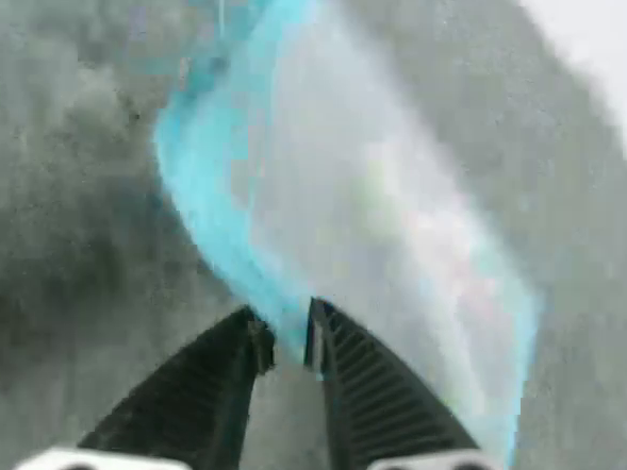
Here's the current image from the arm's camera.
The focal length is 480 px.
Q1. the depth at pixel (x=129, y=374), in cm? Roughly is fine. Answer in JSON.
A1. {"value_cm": 19}

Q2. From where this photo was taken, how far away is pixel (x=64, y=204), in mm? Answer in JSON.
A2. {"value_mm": 203}

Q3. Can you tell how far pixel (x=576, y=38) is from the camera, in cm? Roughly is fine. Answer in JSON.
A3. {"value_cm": 39}

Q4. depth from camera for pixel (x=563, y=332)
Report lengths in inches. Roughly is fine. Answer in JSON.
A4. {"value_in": 11}

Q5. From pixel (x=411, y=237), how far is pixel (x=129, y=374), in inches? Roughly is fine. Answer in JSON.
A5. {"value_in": 6}

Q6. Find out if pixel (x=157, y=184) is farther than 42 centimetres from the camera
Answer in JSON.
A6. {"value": false}

